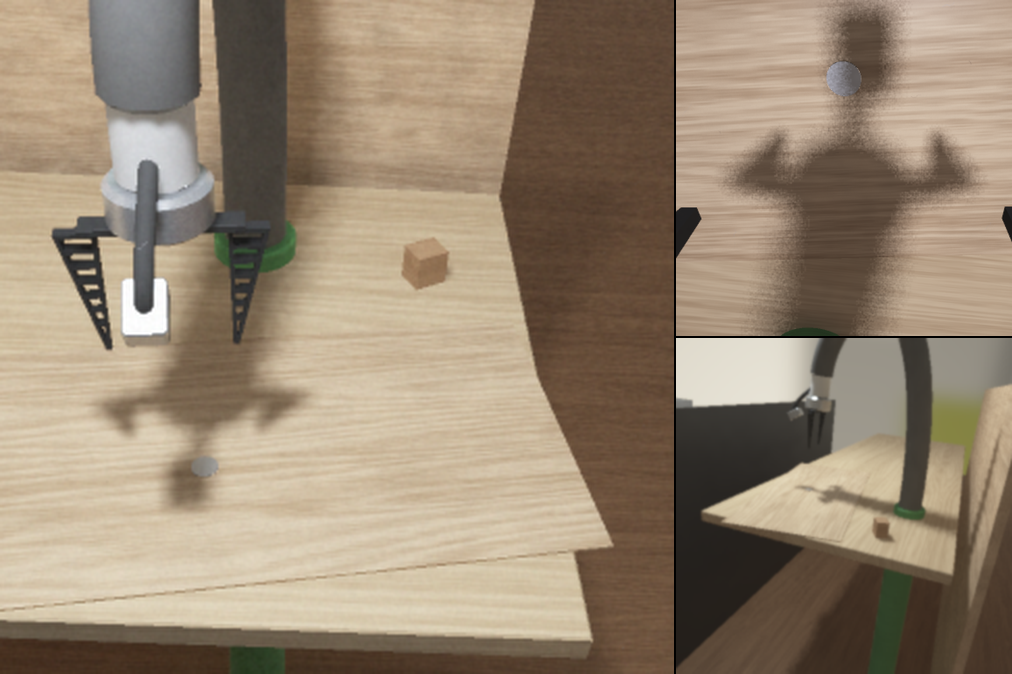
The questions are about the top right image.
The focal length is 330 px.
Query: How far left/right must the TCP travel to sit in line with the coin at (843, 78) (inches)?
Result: It's 0.6 inches left.
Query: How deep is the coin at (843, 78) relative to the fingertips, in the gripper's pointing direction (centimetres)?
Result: 13.6 centimetres.
